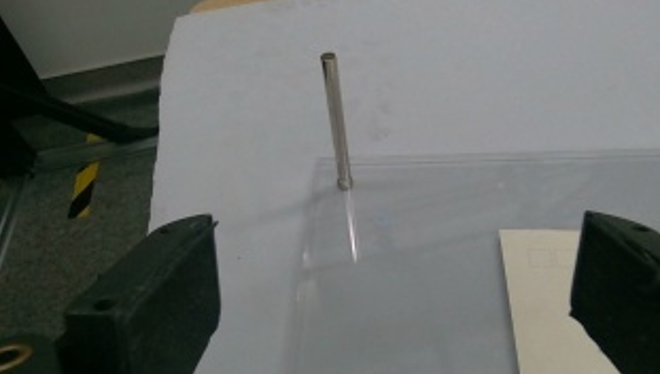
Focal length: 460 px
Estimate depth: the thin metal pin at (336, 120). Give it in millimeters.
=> ~196 mm
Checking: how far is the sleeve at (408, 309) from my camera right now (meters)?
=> ~0.176 m
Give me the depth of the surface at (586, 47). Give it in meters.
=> ~0.281 m
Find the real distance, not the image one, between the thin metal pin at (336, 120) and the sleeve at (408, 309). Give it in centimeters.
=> ~8.3 cm
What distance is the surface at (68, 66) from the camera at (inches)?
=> ~53.1 in
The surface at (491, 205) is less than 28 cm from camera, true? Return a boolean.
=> True
